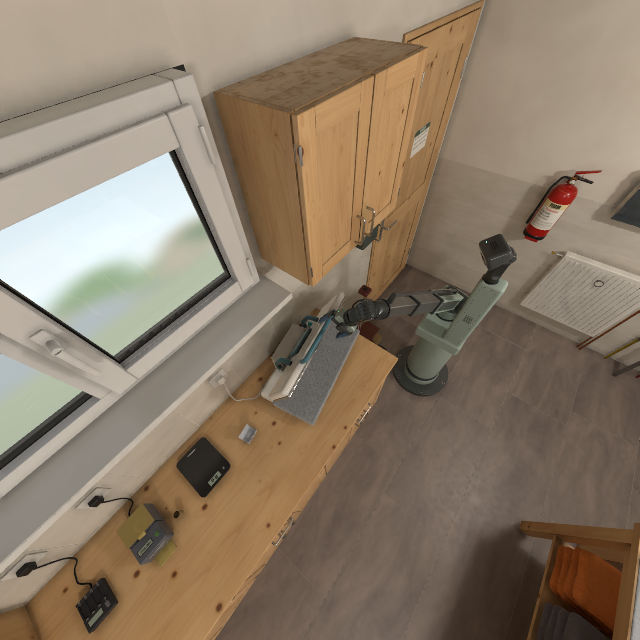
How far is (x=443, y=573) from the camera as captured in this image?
1694 mm

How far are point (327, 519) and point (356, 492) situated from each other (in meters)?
0.26

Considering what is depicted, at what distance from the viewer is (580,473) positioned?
1.96m

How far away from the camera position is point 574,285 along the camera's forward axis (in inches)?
84.41

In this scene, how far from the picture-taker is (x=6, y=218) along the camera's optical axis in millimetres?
441

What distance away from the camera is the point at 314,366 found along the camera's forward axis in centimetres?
147.0

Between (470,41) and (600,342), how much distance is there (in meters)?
2.59

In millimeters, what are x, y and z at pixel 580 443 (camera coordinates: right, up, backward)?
(1993, -945, -2073)

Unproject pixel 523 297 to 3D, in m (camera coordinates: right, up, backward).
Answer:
(1.945, 0.215, -2.589)

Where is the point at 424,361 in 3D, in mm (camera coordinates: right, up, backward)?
(797, -316, -2066)

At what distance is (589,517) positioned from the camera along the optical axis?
1.82 m

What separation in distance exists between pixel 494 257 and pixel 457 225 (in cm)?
171.3

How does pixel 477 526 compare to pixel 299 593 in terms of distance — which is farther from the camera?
pixel 477 526

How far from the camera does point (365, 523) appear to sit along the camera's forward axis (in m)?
1.85

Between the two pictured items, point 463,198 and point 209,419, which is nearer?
point 209,419

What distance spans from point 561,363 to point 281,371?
8.527ft

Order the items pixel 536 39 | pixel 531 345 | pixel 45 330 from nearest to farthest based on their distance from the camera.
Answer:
pixel 45 330 < pixel 536 39 < pixel 531 345

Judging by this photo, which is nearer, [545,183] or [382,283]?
[545,183]

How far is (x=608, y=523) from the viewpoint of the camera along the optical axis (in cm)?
179.9

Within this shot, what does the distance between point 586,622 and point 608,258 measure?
85.03 inches

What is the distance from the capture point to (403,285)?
3034mm

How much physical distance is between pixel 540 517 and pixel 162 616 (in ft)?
7.37

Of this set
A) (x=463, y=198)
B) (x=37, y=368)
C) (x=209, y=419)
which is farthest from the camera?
(x=463, y=198)
